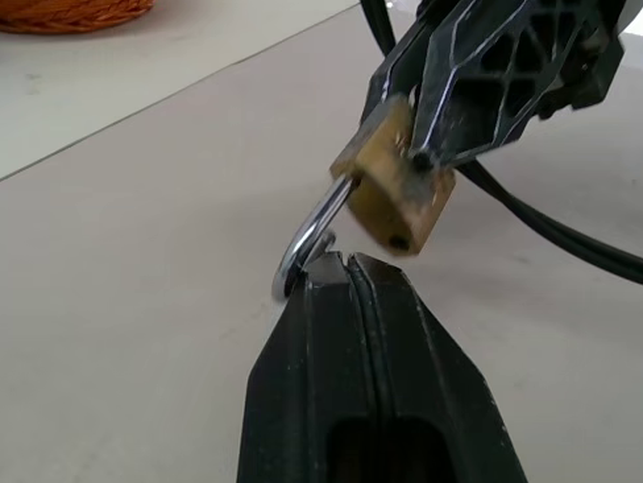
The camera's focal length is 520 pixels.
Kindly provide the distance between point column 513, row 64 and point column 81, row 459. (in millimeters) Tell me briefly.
A string stretched from point column 513, row 64 to point column 81, row 459 would measure 166 millimeters.
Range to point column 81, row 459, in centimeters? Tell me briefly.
The distance between the lens and point column 81, row 459 is 16 centimeters.
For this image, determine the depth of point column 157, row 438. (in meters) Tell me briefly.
From the lens, point column 157, row 438 is about 0.17 meters away.
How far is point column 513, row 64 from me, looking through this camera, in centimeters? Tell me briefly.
In camera coordinates, point column 513, row 64 has a depth of 10 centimeters.
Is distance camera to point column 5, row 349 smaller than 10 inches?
yes
